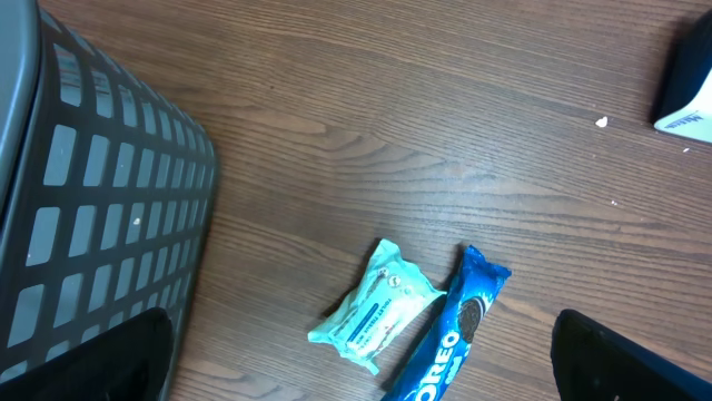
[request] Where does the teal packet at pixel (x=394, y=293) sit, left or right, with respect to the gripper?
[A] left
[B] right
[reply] B
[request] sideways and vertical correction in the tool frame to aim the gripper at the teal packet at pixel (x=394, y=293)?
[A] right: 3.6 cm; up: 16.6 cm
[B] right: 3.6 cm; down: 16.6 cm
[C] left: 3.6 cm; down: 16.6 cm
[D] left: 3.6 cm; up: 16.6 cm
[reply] B
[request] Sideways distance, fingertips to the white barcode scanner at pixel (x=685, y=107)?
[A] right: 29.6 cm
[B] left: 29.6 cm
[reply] A
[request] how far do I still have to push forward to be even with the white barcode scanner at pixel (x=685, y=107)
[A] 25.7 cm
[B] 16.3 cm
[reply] A
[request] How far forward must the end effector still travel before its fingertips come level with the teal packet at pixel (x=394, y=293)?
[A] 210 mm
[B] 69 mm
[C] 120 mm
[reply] A
